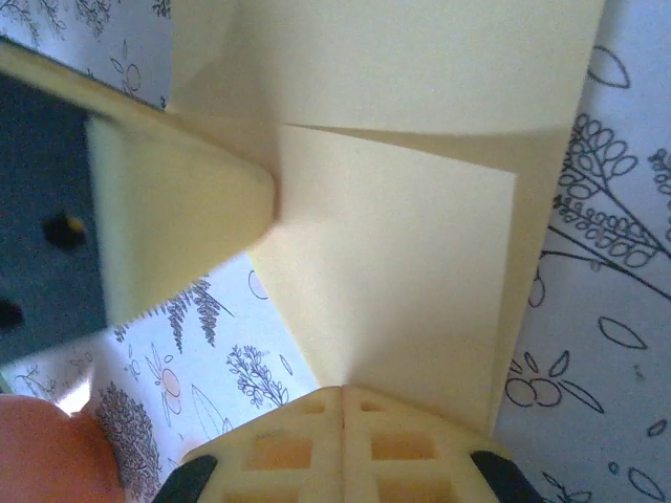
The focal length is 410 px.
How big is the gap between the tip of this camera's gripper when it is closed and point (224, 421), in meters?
0.05

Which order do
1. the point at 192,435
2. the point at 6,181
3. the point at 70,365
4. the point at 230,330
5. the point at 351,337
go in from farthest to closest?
the point at 70,365
the point at 192,435
the point at 230,330
the point at 351,337
the point at 6,181

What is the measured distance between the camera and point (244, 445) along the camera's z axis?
66 mm

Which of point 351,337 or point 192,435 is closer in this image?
point 351,337

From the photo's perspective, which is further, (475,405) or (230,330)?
(230,330)

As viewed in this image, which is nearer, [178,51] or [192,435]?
[178,51]

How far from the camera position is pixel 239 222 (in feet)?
0.28

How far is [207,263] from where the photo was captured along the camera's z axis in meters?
0.08

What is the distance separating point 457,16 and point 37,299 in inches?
3.12

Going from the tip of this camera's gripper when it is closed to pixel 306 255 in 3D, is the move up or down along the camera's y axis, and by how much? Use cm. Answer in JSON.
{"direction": "up", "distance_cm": 3.5}

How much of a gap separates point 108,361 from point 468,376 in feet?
0.52

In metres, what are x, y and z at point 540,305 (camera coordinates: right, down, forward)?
(0.032, 0.009, 0.065)

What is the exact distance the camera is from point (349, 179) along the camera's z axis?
0.08 meters

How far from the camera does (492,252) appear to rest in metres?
0.07

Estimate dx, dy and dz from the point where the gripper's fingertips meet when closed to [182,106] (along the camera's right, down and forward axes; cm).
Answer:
(-4.2, -7.3, 1.3)

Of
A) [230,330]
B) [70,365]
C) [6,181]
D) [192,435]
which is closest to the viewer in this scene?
[6,181]

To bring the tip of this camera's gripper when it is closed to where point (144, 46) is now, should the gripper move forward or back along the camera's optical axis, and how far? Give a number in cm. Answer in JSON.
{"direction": "forward", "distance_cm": 1.9}

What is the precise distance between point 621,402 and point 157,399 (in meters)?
0.15

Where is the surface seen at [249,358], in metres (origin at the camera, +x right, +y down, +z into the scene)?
(-0.025, 0.030, 0.113)

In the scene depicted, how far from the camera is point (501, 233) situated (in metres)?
0.06

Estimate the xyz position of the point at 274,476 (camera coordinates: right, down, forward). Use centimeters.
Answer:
(-0.9, 3.2, 5.8)

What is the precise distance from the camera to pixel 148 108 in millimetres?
93

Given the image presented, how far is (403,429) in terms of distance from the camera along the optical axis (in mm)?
71

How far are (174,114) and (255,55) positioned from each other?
0.03m

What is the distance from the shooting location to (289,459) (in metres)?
0.07

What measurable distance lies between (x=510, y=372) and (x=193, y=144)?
2.67 inches
